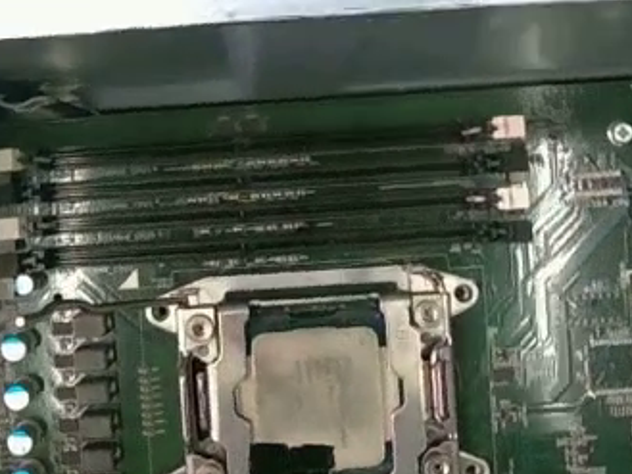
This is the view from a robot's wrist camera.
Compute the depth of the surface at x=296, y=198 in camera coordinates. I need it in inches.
9.3in
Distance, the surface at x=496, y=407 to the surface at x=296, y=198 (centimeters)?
9.0cm
